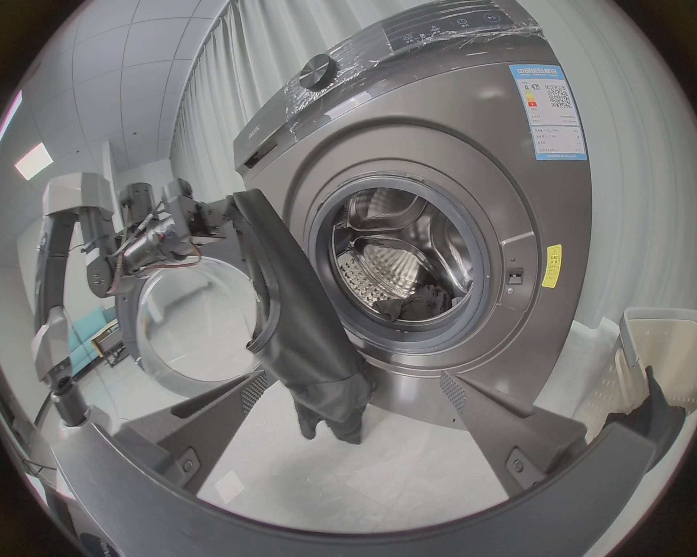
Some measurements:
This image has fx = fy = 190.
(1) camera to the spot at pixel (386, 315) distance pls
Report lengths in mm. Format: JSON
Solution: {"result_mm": 431}
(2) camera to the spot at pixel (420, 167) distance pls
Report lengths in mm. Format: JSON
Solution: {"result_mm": 203}
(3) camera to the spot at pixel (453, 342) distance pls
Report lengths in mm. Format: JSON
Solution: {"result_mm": 279}
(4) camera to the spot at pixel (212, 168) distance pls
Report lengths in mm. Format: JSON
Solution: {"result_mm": 1483}
